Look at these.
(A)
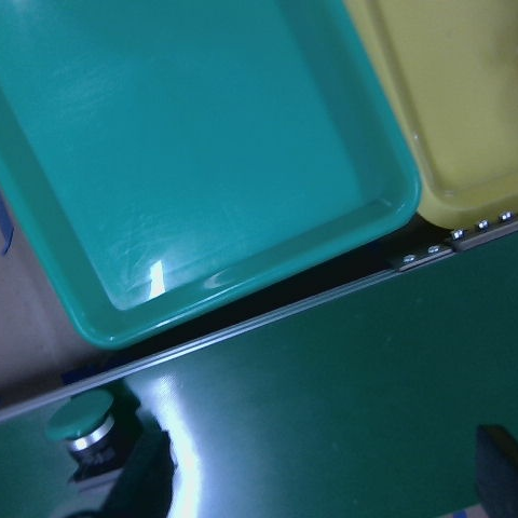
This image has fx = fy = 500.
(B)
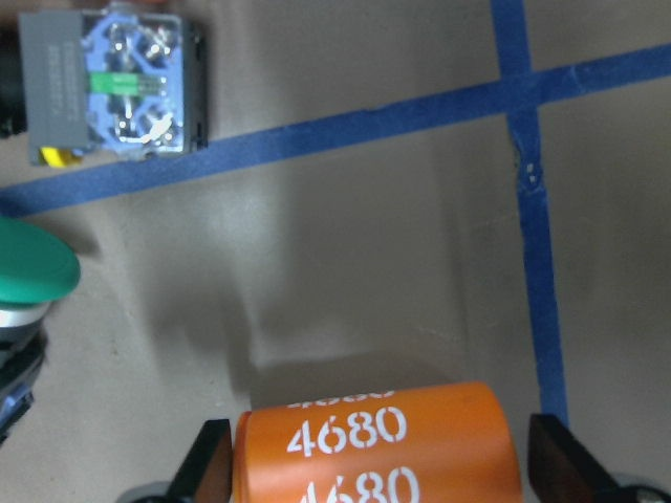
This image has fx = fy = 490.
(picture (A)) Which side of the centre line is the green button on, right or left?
left
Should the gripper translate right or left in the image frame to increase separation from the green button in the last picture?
right
